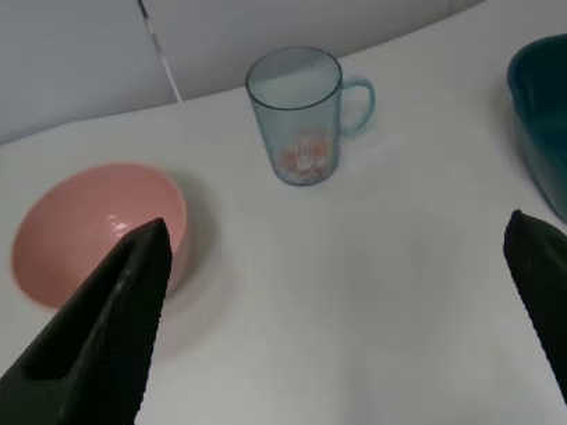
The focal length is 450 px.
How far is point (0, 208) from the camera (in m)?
0.495
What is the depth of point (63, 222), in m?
0.413
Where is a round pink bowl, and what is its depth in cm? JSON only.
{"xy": [120, 194], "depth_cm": 42.3}
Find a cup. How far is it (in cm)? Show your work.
Pixel: (297, 84)
Edge pixels: (268, 154), (334, 57)
Apparent span = √((334 - 268)² + (154 - 57)²) = 117 px
Physical span ≈ 10.5 cm
Distance from the camera = focal length · physical span / apparent span = 450 · 10.5 / 117 = 40.4 cm
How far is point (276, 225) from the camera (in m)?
0.442
